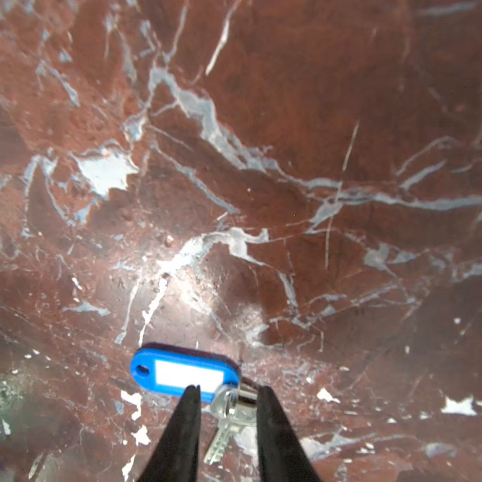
The bright-blue plastic key tag is located 3 cm from the end effector's fingertips.
To bring the jaws onto the silver key located at (233, 405) vertically in the wrist view, the gripper should travel 2 cm down.
The silver key located at (233, 405) is at a depth of 12 cm.
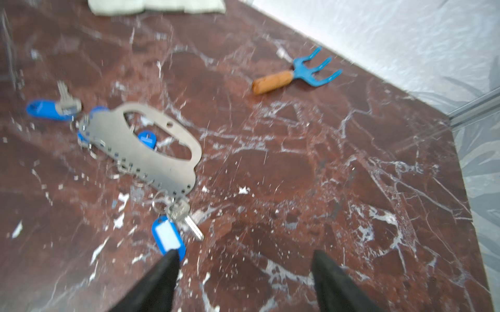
The key tag located at (165, 233) is located 13 cm from the end effector's fingertips.
